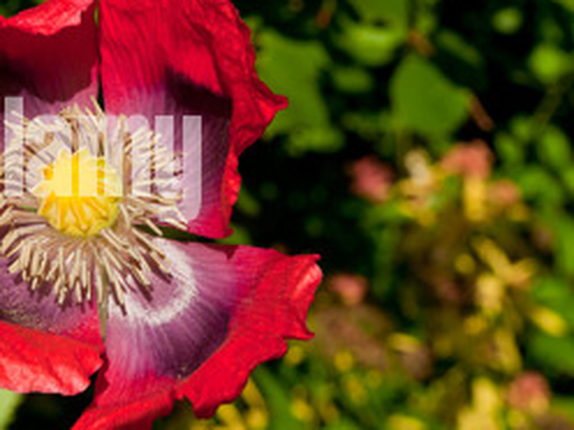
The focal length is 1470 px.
[request] So how far is the red petal at (181,61) from the yellow stigma disc at (79,195)? Report lengths in centimetres.
[reply] 3.7 cm
[request] How far apart are the flower center at (84,204) and the point at (114,260) in real space, point to point? Report lengths in centimetres.
[reply] 1.4 cm
[request] what depth is the red poppy flower at (91,195) at
Report lengths in centimetres.
[reply] 31.2 cm
[request] From the camera, how far is the red petal at (181,61)? Report lengths in centimetres.
[reply] 29.7 cm
[request] Let me check the distance from the red poppy flower at (91,195) to the point at (200,304). Report lengths in centimetres.
[reply] 3.3 cm
